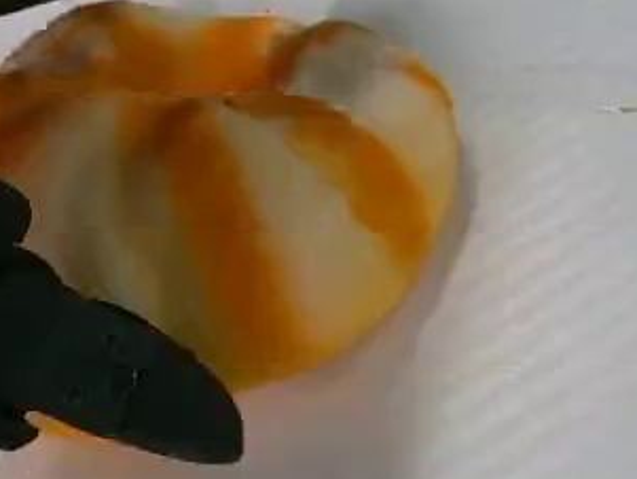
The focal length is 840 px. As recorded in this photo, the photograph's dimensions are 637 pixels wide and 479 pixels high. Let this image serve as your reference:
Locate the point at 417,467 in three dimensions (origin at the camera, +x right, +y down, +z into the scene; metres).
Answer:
(0.016, 0.037, 0.144)

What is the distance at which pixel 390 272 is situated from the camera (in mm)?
149

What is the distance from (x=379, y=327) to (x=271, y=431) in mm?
28

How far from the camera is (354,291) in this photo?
144 millimetres

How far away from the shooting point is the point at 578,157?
0.561 ft

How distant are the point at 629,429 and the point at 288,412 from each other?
0.06 metres

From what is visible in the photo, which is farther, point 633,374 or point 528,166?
point 528,166

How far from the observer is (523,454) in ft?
0.46

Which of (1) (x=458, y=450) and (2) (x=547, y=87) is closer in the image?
(1) (x=458, y=450)

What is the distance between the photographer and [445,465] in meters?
0.14

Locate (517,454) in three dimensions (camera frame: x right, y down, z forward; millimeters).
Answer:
(31, 34, 141)

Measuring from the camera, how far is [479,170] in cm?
17.6

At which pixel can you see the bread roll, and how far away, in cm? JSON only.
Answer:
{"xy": [214, 189], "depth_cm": 13.1}

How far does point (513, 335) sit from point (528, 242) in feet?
0.07

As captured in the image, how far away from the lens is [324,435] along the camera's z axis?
15.2 cm

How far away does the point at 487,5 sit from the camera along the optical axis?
20.3 cm

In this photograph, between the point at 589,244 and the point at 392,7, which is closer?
the point at 589,244
